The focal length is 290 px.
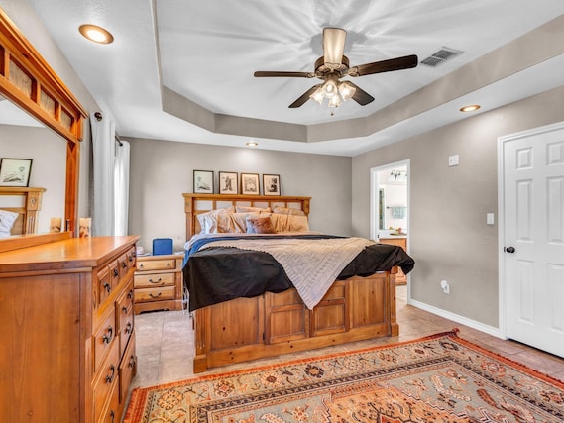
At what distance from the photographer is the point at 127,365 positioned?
189cm

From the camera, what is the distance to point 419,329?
125 inches

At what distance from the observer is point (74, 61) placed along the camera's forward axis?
2.16m

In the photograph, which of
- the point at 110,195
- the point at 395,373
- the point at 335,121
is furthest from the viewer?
the point at 335,121

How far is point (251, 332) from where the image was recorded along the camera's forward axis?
2.46 metres

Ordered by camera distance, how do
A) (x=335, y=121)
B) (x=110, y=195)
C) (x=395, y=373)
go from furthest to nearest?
1. (x=335, y=121)
2. (x=110, y=195)
3. (x=395, y=373)

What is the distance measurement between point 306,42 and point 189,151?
275 cm

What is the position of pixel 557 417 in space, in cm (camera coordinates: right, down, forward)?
(167, 125, 176)

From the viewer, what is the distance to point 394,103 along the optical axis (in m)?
3.67

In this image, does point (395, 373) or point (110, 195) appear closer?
point (395, 373)

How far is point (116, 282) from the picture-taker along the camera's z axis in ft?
5.05

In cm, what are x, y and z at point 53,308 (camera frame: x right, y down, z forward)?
(-82, 35, 103)

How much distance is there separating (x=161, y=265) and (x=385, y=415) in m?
3.01

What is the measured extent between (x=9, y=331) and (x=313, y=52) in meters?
2.67

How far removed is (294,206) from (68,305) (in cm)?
421

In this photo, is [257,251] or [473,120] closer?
[257,251]

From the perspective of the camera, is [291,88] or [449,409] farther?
[291,88]

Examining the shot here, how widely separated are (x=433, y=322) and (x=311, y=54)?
320cm

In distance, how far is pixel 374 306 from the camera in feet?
9.46

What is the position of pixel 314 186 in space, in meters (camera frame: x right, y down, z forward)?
(0.60, -0.46, 5.33)

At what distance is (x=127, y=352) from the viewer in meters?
1.92

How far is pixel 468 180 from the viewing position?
3.36 metres

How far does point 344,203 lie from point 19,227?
479 cm
